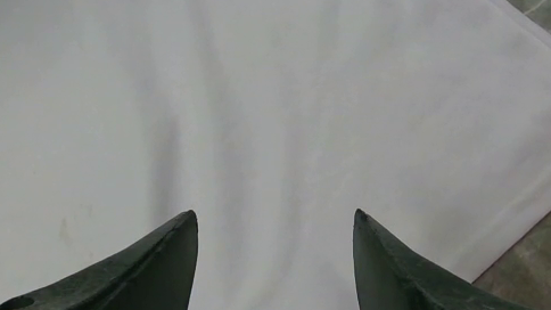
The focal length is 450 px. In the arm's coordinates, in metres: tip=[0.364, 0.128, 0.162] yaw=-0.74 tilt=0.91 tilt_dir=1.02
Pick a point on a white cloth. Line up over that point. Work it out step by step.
White cloth: pixel (269, 64)
Spot straight below the gripper: (336, 199)
Offset right in the image: about -0.045 m
Offset up in the image: about 0.091 m
Image right, in the arm's axes = (cos(yaw), sin(yaw)) = (cos(-0.74), sin(-0.74)) = (0.738, -0.674)
Image up, in the arm's axes = (-sin(yaw), cos(yaw)) = (0.674, 0.738)
Move = offset right * image right + offset up * image up = -0.045 * (0.738, -0.674) + 0.091 * (0.674, 0.738) = (0.028, 0.097) m
Goal = tip + move = (0.364, 0.128) + (0.028, 0.097) = (0.392, 0.225) m
Length of the move = sqrt(0.028^2 + 0.097^2) = 0.101 m
Already lined up (within 0.02 m)? 0.101 >= 0.02, so no
